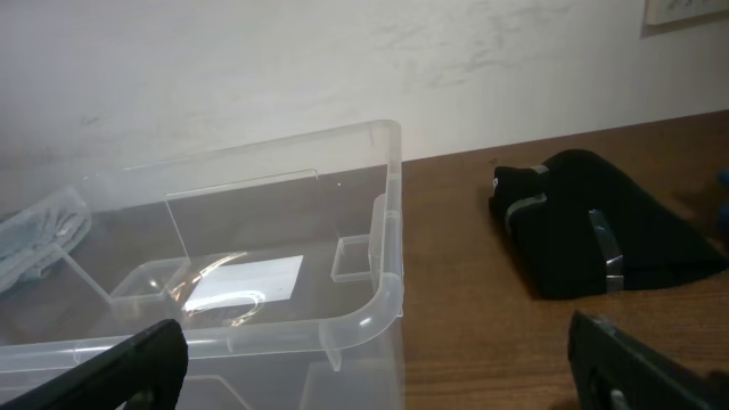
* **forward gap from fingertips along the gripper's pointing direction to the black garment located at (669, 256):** 17.3 cm.
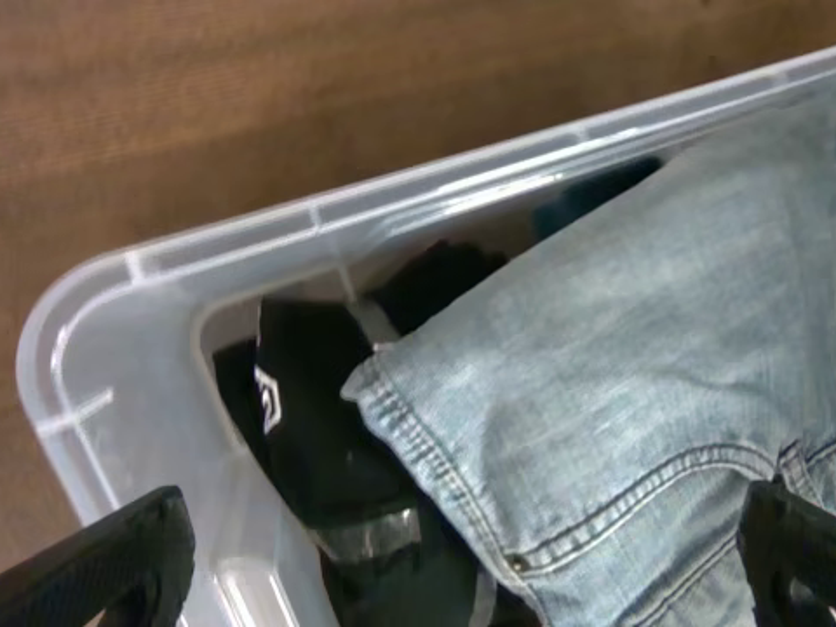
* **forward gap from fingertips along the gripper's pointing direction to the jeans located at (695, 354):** 11.2 cm.
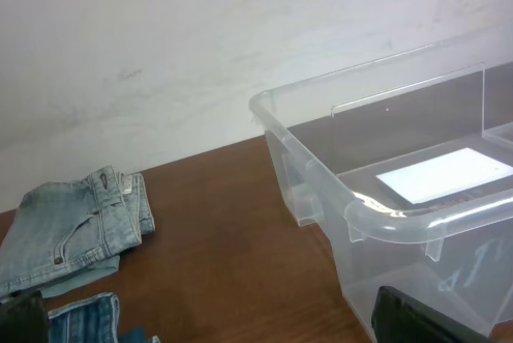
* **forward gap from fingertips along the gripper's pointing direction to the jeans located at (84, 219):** 33.3 cm.
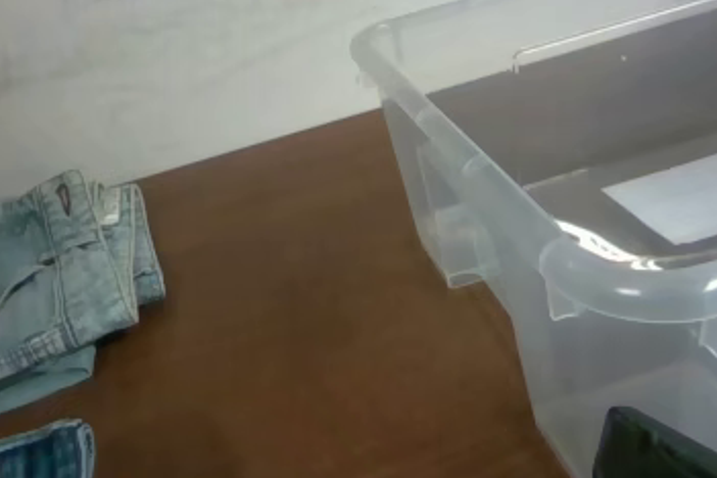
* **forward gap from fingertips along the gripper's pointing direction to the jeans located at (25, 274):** 33.2 cm.
